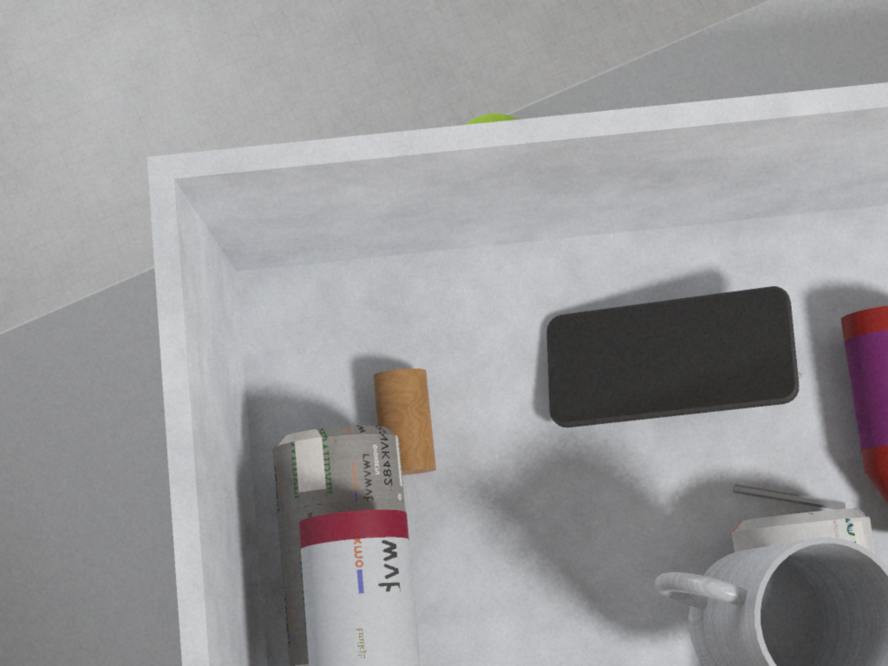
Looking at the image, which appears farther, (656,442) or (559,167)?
(656,442)

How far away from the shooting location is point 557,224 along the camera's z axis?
92.0 centimetres

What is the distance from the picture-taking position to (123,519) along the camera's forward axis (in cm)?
93.1

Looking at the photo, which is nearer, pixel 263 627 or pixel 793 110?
pixel 793 110

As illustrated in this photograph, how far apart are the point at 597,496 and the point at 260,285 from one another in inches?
10.16

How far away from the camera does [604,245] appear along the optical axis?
3.143 ft

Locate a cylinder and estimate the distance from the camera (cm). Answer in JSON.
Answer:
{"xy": [407, 416], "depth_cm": 90.5}

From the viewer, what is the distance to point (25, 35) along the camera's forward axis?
5.836 ft

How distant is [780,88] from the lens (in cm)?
98.0

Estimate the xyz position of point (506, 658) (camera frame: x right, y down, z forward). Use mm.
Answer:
(39, 204, 912)

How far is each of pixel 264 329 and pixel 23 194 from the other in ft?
2.944

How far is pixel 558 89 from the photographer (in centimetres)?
176.3

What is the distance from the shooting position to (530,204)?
0.865m

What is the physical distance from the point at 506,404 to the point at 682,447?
11.7 cm

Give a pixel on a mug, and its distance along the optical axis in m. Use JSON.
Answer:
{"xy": [798, 608], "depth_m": 0.829}

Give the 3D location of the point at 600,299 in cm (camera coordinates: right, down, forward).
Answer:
(10.2, -2.2, 95.2)

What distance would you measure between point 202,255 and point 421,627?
0.278 m

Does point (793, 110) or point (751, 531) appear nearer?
point (793, 110)

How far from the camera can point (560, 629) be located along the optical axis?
3.001 ft
